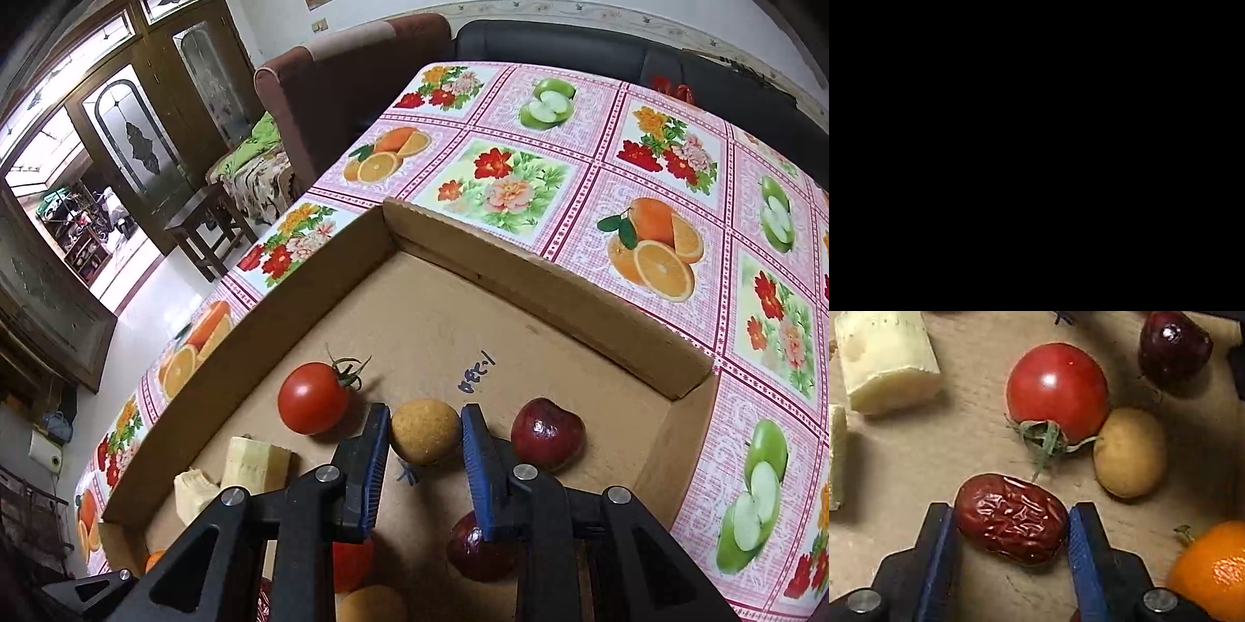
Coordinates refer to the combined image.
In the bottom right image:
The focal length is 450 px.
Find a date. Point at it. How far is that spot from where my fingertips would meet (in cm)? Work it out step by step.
Where the fingertips would meet: pixel (1008, 517), depth ≈ 13.1 cm
Date: pixel (1012, 519), depth ≈ 11.5 cm
Forward = object depth − fingertip depth = 11.5 − 13.1 = -1.6 cm
Right of the fingertips ≈ 0.1 cm
Down from the fingertips ≈ -0.4 cm
Straight-line distance = √(forward² + right² + down²) = √((-1.6)² + 0.1² + (-0.4)²) = 1.7 cm
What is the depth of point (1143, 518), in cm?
14.4
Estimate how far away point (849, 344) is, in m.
0.129
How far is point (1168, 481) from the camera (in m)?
0.153
